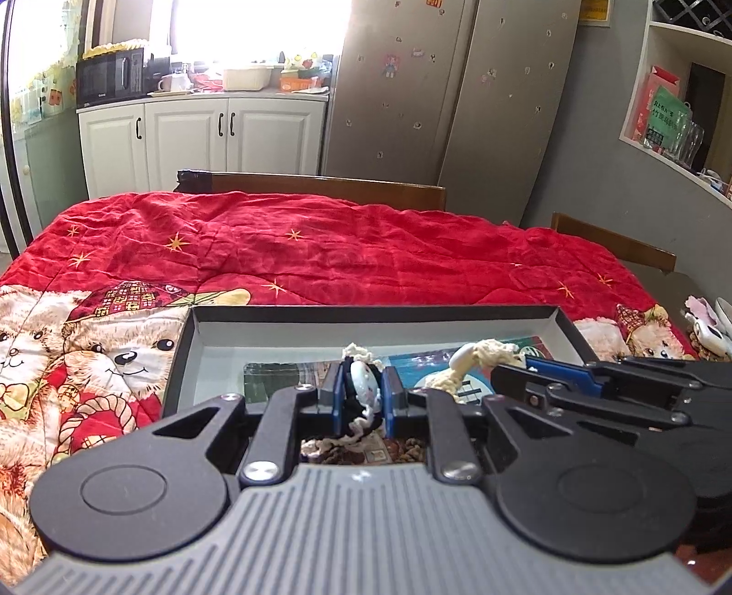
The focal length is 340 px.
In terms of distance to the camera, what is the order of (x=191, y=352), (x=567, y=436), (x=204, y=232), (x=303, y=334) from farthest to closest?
(x=204, y=232)
(x=303, y=334)
(x=191, y=352)
(x=567, y=436)

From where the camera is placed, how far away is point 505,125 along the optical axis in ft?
3.810

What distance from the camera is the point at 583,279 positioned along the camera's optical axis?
415 mm

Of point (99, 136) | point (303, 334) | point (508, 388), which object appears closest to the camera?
point (508, 388)

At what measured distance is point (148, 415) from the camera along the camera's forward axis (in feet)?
0.607

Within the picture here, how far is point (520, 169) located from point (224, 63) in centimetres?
154.0

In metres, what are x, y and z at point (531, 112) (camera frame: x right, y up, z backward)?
(0.690, 0.731, -1.130)

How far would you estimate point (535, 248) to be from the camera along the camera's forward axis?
467 millimetres

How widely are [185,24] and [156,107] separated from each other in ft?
2.178

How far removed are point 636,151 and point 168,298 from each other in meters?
1.368

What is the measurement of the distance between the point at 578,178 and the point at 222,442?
1.497 m

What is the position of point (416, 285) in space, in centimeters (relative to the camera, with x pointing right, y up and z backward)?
(5.4, 0.5, -34.2)

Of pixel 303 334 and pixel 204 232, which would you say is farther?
pixel 204 232

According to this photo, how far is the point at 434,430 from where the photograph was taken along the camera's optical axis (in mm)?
79

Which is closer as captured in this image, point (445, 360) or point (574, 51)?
point (445, 360)

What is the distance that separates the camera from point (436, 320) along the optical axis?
10.47 inches

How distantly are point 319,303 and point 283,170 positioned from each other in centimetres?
141.6

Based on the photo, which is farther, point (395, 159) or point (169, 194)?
point (395, 159)

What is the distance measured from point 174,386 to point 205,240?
20.6 centimetres

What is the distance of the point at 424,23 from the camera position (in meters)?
0.901

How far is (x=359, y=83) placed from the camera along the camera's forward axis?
3.402 ft

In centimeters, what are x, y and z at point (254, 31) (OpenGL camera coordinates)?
(-59.9, 143.8, -141.3)

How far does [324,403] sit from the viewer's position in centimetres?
10.1
